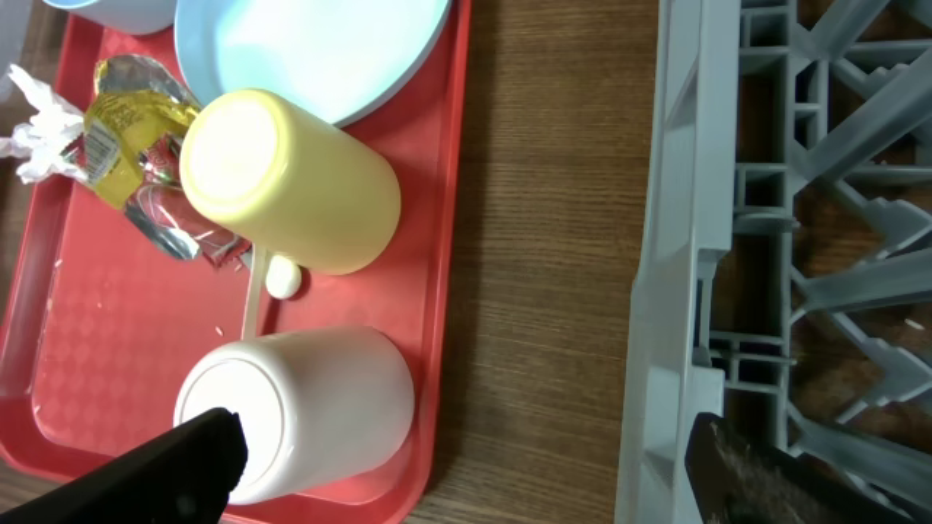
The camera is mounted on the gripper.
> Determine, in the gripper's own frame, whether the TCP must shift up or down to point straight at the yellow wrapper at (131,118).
up
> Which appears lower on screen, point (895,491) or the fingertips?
point (895,491)
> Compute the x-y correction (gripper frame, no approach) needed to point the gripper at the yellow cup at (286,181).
6.7 cm to the left / 2.4 cm up
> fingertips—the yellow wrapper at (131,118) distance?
25.8 cm
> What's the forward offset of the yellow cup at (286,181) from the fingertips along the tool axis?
10.3 cm
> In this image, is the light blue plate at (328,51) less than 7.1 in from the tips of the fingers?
no
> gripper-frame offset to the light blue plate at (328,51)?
8.1 cm to the left / 6.8 cm up / 23.3 cm forward
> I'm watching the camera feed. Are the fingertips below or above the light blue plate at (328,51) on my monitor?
below
